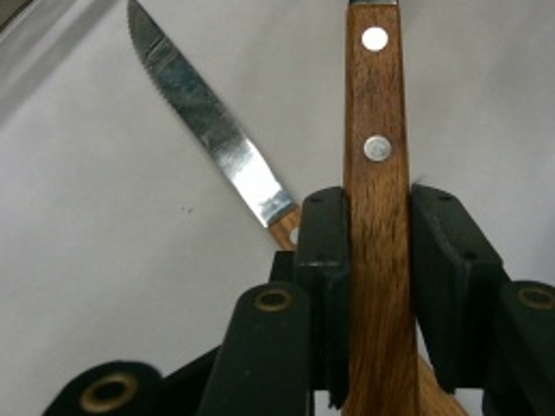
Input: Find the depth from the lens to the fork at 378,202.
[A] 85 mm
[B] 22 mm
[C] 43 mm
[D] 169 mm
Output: [A] 85 mm
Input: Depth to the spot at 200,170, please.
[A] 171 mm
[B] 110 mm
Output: [A] 171 mm
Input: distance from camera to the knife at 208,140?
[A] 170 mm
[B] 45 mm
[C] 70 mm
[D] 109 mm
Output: [A] 170 mm
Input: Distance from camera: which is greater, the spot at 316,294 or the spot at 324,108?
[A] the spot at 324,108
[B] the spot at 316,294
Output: [A] the spot at 324,108
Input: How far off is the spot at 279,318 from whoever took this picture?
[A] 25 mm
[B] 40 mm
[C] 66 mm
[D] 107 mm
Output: [C] 66 mm
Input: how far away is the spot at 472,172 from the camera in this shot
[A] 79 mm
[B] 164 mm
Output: [B] 164 mm
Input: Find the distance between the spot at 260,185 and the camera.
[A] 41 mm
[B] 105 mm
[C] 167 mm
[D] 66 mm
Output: [C] 167 mm
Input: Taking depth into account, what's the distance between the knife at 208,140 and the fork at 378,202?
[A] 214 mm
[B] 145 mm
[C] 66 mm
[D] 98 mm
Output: [D] 98 mm
